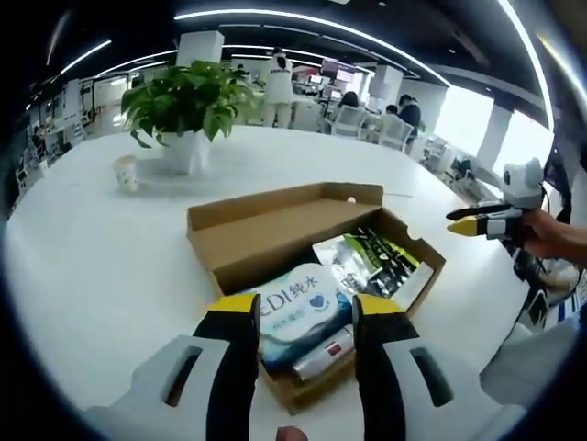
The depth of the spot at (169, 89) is 292 mm.
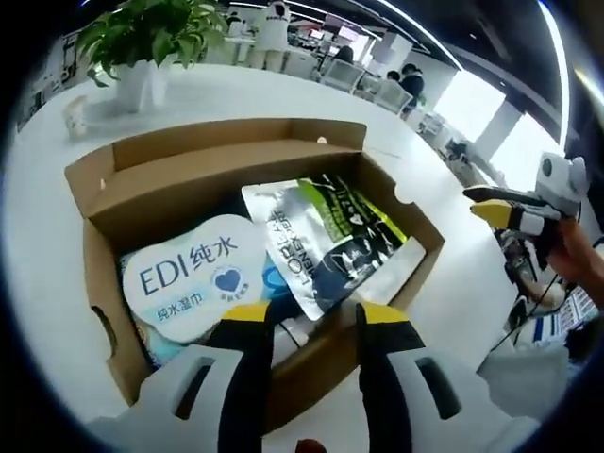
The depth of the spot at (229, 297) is 107 mm.
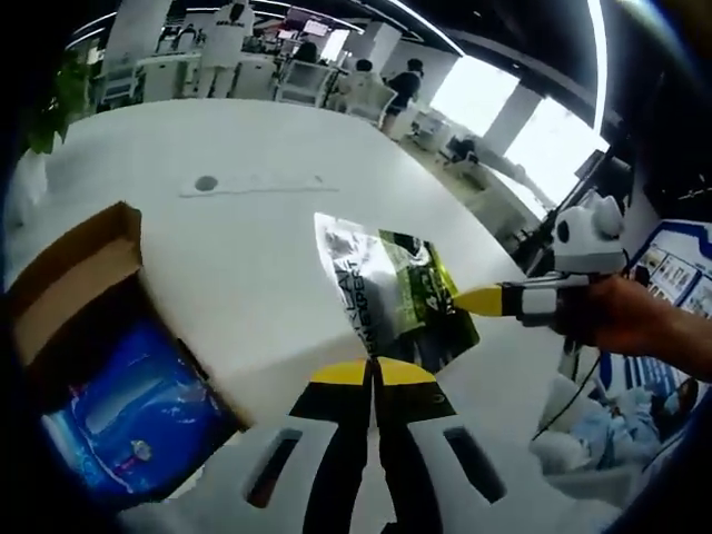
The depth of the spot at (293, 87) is 1999 mm.
